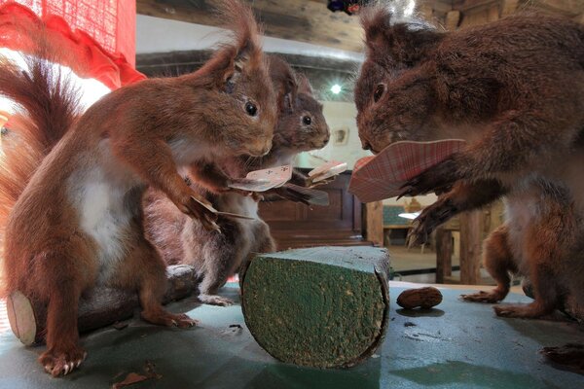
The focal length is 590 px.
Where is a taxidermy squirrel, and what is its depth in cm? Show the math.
Pixel: (239, 232)
Edges: (189, 264), (311, 90)
Size in the image = √((311 - 189)² + (264 - 90)²) = 213 px
Real size ≈ 15.7 cm
Distance from the camera = focal length · real size / size in the image = 590 · 15.7 / 213 = 43.5 cm
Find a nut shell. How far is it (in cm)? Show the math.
Pixel: (419, 298)
Edges: (397, 300), (441, 296)
Size in the image = √((441 - 397)² + (300 - 296)²) = 44 px
Real size ≈ 2.9 cm
Distance from the camera = focal length · real size / size in the image = 590 · 2.9 / 44 = 38.9 cm
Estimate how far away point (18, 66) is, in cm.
33.3
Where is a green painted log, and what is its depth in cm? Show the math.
Pixel: (318, 304)
Edges: (242, 304), (388, 302)
Size in the image = √((388 - 242)² + (304 - 302)²) = 146 px
Real size ≈ 6.8 cm
Distance from the camera = focal length · real size / size in the image = 590 · 6.8 / 146 = 27.5 cm
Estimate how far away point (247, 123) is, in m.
0.315
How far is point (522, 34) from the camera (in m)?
0.287
